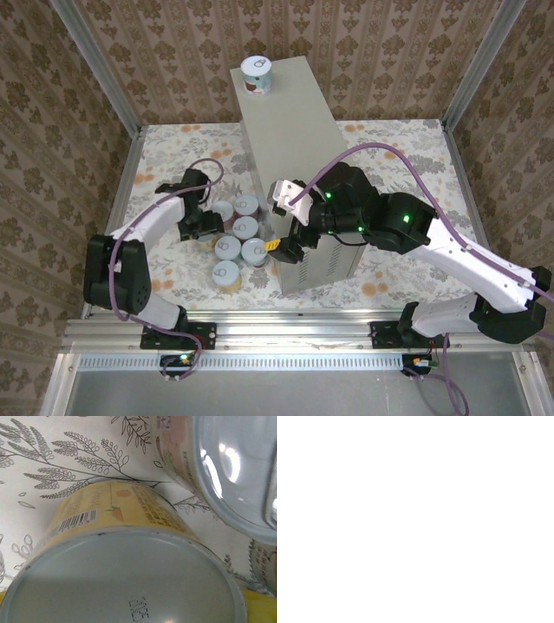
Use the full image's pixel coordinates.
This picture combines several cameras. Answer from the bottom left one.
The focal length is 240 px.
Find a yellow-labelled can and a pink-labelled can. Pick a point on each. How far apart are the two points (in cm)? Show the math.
Yellow-labelled can: pixel (124, 599), depth ≈ 7.0 cm
Pink-labelled can: pixel (253, 446), depth ≈ 6.6 cm
Offset across the image ≈ 5.7 cm
Depth offset = 7.0 - 6.6 = 0.4 cm
Total distance = √(offset across the image² + depth offset²) = √(5.7² + 0.4²) = 5.7 cm
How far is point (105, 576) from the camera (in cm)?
6.7
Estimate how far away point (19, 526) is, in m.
0.13
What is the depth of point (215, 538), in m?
0.14
